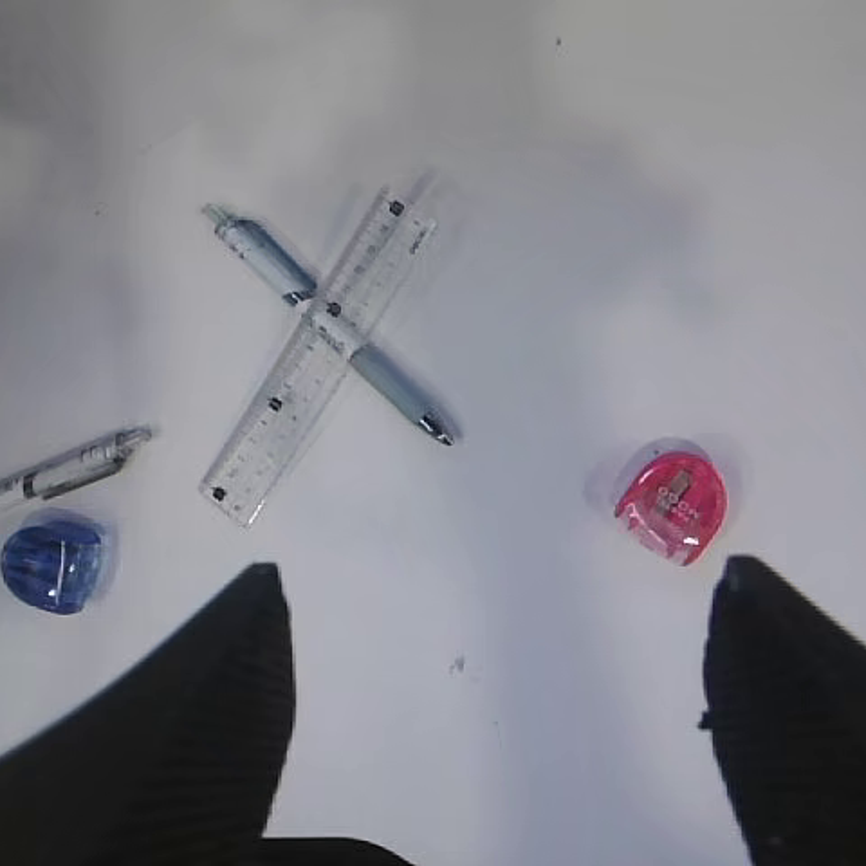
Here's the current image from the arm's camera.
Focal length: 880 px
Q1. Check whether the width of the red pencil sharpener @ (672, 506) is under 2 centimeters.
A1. No

